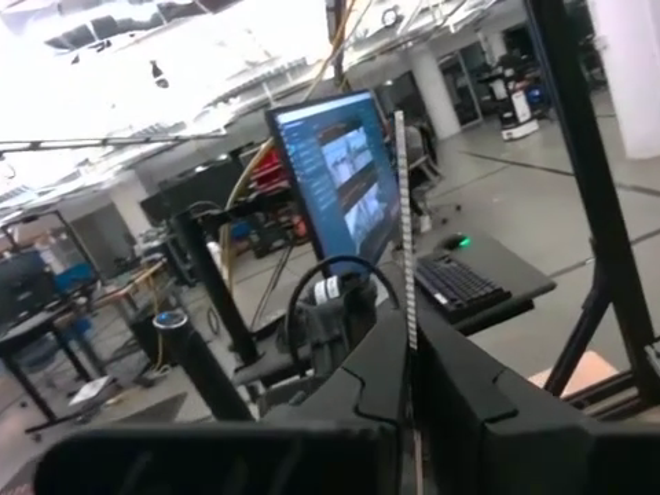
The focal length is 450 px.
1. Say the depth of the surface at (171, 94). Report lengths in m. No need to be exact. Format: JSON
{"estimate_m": 4.58}
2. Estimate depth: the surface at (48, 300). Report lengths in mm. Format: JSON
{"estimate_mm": 4164}
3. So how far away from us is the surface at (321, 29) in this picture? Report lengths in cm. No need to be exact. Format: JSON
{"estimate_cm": 448}
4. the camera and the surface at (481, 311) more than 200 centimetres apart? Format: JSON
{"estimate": false}
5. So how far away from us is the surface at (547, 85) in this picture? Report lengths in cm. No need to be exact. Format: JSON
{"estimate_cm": 53}
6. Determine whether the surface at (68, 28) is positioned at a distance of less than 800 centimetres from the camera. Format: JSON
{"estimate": true}
